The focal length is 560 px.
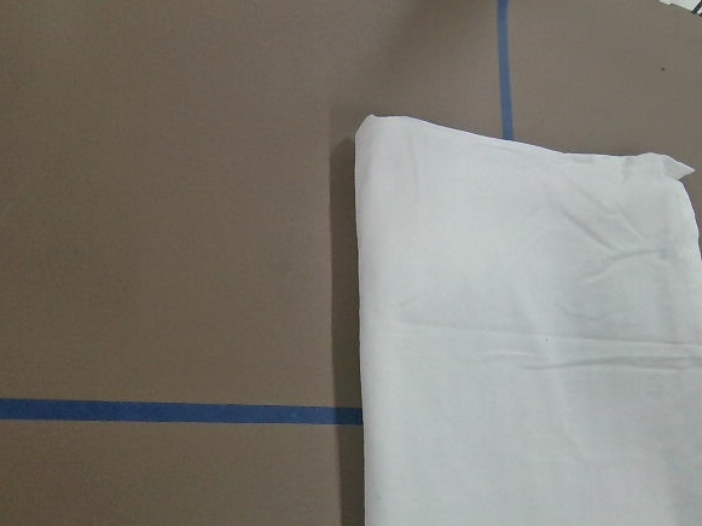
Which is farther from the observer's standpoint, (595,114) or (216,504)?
(595,114)

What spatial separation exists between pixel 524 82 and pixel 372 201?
0.605ft

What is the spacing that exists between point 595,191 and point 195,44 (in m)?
0.314

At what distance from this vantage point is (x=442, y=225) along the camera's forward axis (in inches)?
15.26

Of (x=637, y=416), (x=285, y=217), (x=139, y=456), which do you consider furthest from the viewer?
(x=637, y=416)

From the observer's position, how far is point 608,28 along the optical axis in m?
0.510

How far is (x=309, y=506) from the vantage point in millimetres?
311

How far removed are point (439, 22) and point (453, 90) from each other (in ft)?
0.183

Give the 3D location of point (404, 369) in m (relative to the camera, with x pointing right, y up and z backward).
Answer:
(0.033, -0.066, -0.350)

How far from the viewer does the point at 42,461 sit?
268 mm

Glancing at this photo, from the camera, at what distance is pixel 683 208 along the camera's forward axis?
1.595ft

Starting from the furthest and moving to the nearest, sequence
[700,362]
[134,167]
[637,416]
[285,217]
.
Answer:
[700,362] → [637,416] → [285,217] → [134,167]

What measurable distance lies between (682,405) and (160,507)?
386 mm

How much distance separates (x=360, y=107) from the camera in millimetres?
388

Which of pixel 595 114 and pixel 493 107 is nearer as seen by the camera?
pixel 493 107

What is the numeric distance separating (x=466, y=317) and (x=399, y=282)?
0.055m

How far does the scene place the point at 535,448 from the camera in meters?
0.375

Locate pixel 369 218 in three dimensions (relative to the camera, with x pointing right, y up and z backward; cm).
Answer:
(1.2, 2.9, -36.3)

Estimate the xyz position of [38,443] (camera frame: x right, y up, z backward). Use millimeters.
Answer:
(-152, -87, -269)

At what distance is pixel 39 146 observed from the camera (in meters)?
0.301

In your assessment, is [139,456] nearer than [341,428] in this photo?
Yes

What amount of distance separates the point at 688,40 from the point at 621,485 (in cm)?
42.8

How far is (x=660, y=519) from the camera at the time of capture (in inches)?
15.81
